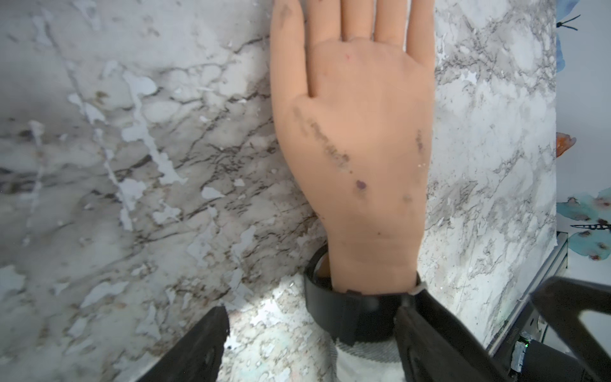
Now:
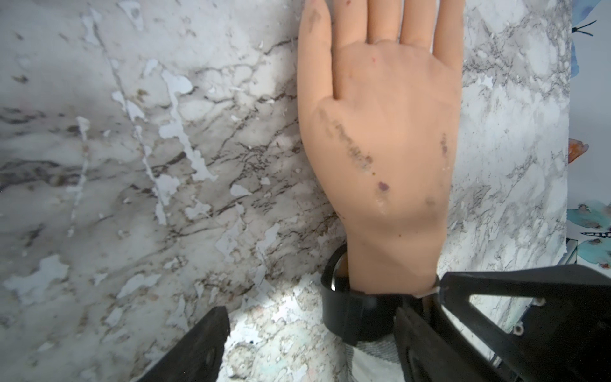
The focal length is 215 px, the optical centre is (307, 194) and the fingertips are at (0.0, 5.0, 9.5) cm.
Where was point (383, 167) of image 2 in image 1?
[360, 165]
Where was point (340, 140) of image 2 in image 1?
[316, 139]
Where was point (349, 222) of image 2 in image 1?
[329, 222]
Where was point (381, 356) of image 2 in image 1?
[364, 356]
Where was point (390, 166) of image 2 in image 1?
[367, 163]
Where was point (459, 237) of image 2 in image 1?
[446, 234]
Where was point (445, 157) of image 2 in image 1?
[421, 153]
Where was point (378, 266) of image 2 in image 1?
[360, 265]
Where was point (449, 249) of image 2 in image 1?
[436, 246]
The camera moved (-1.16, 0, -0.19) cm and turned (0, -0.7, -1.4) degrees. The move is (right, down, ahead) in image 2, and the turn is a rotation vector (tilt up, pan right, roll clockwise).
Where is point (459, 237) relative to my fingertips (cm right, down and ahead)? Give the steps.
Same point in image 1: (446, 234)
Lens distortion: small
Without the rotation = (446, 234) rotated by (0, 0.7, 1.4) degrees = (449, 238)
Disparity in x = 449 - 459 = -10 px
Pixels from centre = 449 - 307 = 142 px
Depth = (focal length * move right - pixels from centre * move ahead) / disparity = (215 * (-1.16) - 142 * (-0.19)) / (-10) = (-249.4 - (-26.98)) / (-10) = -222.42 / (-10) = 22.2 cm
Right of the camera ≈ 15.7 cm
Down from the camera ≈ 4.2 cm
Offset = (right, down, depth) - fingertips = (15.7, 4.2, 22.2) - (0.0, 5.0, 9.5) = (15.7, -0.8, 12.7) cm
Would closing now pinch that exact spot? no
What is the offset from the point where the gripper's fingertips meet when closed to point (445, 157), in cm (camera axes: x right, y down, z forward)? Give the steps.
Same point in image 1: (421, 153)
Lens distortion: small
Without the rotation = (421, 153) rotated by (0, 0.7, 1.4) degrees = (425, 156)
Disparity in x = 425 - 445 = -20 px
Pixels from centre = 425 - 307 = 118 px
Depth = (focal length * move right - pixels from centre * move ahead) / disparity = (215 * (-1.16) - 118 * (-0.19)) / (-20) = (-249.4 - (-22.42)) / (-20) = -226.98 / (-20) = 11.3 cm
Right of the camera ≈ 7.3 cm
Down from the camera ≈ -1.8 cm
Offset = (right, down, depth) - fingertips = (7.3, -1.8, 11.3) - (0.0, 5.0, 9.5) = (7.3, -6.8, 1.8) cm
Would closing now pinch that exact spot? no
